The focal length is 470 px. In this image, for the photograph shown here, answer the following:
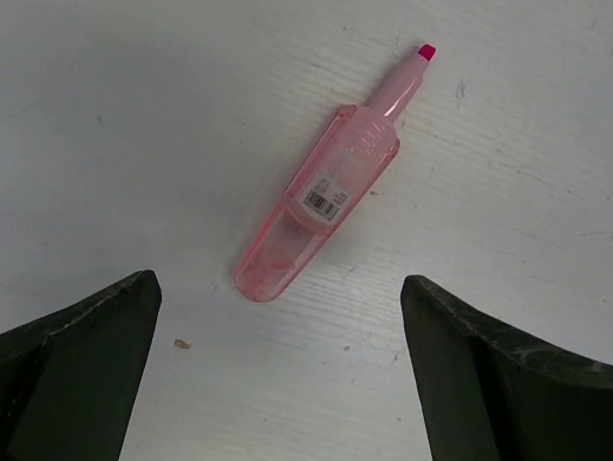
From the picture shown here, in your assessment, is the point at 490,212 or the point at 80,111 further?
the point at 490,212

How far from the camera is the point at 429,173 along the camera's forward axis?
0.19m

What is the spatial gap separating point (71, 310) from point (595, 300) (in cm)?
21.6

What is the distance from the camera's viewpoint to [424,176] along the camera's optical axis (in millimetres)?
189

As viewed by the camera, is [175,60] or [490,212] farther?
[490,212]

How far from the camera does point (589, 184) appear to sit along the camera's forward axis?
0.20 metres

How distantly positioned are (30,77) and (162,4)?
0.05 metres

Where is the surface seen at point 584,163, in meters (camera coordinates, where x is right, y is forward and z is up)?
(0.116, 0.196, 0.028)

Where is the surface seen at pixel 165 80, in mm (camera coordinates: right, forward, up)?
(-51, 168, 55)

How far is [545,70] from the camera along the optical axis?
183mm

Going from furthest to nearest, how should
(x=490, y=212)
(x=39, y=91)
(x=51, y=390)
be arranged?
(x=490, y=212) → (x=39, y=91) → (x=51, y=390)

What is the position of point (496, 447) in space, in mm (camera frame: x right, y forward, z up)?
(33, 80, -37)

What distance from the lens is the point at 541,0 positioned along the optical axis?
6.94 inches

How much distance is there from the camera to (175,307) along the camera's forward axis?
7.50 inches

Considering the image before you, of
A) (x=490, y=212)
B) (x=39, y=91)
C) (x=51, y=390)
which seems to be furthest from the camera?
(x=490, y=212)

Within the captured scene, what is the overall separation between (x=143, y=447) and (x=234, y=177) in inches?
5.09

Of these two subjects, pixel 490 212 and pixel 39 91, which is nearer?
pixel 39 91

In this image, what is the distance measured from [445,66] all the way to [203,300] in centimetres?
13.3

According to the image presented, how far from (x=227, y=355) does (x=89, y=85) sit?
0.393ft

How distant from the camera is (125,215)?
7.03 inches

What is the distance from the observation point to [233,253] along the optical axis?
187mm

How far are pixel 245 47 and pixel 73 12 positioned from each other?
0.198ft

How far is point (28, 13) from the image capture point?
157 mm
